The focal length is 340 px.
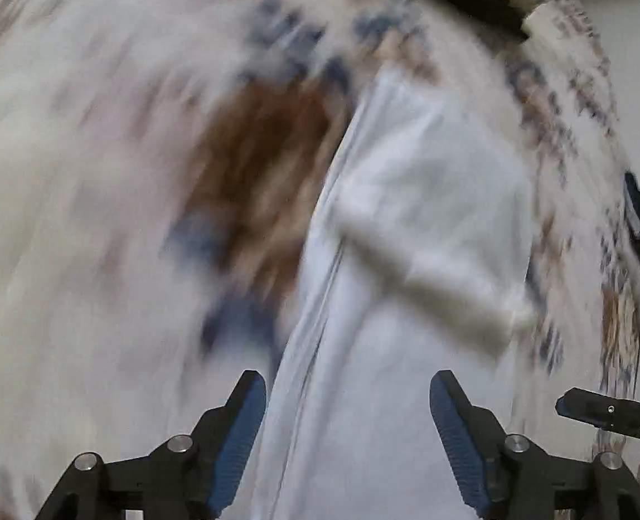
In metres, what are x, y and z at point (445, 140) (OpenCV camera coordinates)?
(0.095, -0.094, 0.239)

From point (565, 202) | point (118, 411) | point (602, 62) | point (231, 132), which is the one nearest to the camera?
point (118, 411)

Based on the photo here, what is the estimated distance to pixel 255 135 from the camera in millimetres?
199

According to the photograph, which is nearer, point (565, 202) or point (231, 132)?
point (231, 132)

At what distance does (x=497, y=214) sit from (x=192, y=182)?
0.233 metres

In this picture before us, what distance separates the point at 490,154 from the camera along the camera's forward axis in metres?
0.263

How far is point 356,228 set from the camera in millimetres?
202

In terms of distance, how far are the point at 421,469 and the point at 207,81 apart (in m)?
0.307

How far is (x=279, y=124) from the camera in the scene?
8.15 inches

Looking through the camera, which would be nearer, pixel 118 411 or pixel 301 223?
pixel 118 411

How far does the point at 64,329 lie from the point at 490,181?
0.317 m

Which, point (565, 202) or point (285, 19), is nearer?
point (285, 19)

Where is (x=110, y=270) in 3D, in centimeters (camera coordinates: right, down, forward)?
(-11.0, 0.3, 15.4)

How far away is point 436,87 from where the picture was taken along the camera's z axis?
28.9 centimetres

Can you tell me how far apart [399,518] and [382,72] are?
0.360 metres

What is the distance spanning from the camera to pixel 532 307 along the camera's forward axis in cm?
30.5

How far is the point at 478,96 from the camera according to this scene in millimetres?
320

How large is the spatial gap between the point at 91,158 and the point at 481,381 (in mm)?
320

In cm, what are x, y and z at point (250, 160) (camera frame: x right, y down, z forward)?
(-4.2, -6.0, 19.6)

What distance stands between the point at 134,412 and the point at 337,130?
21.7 cm

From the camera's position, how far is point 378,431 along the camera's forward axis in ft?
0.662

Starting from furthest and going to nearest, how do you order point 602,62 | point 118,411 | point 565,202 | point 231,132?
point 602,62 > point 565,202 > point 231,132 > point 118,411

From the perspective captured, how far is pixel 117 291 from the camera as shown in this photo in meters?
0.154
